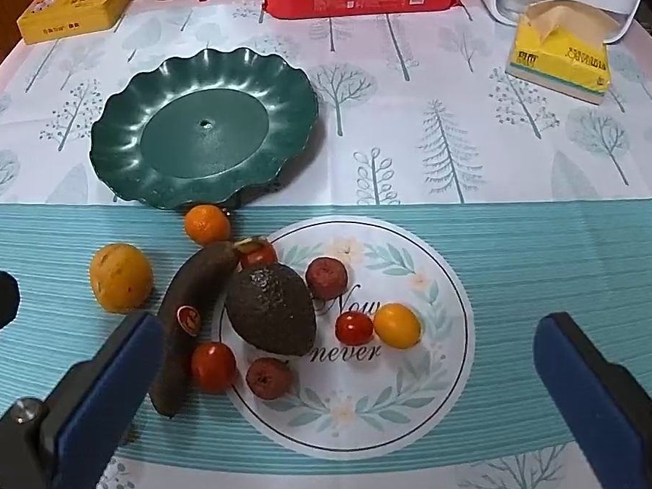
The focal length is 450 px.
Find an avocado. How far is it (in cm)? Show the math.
Pixel: (267, 303)
Opposite edges: (261, 265), (278, 354)
Size in pixels = √((278 − 261)² + (354 − 265)²) = 91 px
Actual size ≈ 6.2 cm
Depth = focal length × actual size / size in pixels = 450 × 6.2 / 91 = 30.7 cm
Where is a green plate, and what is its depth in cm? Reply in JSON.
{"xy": [210, 126], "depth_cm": 45.0}
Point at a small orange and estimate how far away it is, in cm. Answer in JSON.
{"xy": [206, 224], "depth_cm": 34.2}
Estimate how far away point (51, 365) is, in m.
0.284
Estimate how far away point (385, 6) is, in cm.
60.1
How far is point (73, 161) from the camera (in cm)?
41.9
